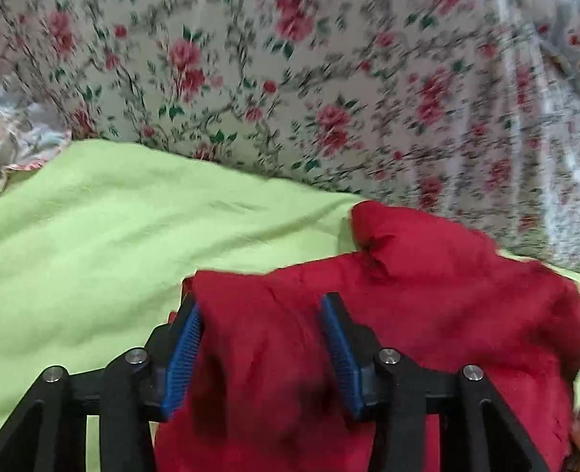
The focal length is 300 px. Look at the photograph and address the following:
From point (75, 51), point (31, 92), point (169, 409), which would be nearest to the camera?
point (169, 409)

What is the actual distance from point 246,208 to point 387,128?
157 mm

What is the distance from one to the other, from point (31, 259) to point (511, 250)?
637 millimetres

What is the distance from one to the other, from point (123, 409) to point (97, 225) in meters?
0.203

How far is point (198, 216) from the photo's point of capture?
245mm

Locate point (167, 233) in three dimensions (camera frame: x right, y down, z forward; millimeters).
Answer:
(-101, -2, 229)

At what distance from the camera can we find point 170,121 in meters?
0.254

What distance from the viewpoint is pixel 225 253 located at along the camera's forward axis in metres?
0.238

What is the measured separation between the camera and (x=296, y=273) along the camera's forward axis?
0.773ft

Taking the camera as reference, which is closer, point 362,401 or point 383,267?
point 362,401

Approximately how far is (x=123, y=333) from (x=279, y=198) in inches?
7.16

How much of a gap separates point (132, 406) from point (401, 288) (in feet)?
0.598

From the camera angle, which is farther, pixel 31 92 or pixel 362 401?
pixel 31 92

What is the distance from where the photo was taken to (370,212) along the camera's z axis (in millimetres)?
268

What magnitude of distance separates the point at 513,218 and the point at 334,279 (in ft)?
1.081

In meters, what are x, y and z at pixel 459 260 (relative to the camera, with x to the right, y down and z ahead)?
(0.150, 0.022, 0.230)

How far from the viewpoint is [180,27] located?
187 millimetres

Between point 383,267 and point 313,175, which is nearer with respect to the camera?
point 383,267

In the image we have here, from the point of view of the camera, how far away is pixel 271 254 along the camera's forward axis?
0.253m

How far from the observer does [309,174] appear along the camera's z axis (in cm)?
30.9

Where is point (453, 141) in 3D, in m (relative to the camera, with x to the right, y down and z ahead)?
(0.177, -0.097, 0.270)

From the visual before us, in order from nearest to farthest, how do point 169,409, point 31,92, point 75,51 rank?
point 169,409
point 75,51
point 31,92

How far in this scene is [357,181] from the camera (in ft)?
1.034
